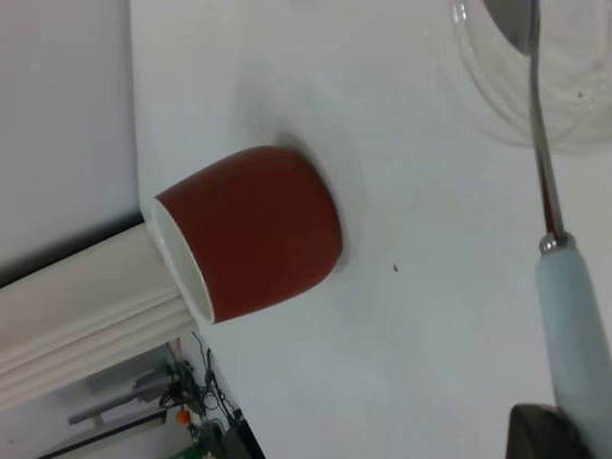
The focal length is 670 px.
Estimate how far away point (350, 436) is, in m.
0.55
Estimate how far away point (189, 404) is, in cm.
208.6
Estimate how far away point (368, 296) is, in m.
0.40
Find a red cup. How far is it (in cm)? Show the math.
Position in the image: (248, 228)
Edge pixels: (216, 164), (282, 300)
Apparent span = √((282 − 216)² + (300 − 164)²) = 151 px
Actual span ≈ 8.8 cm
Depth = focal length × actual span ÷ apparent span = 670 × 8.8 ÷ 151 = 39.0 cm
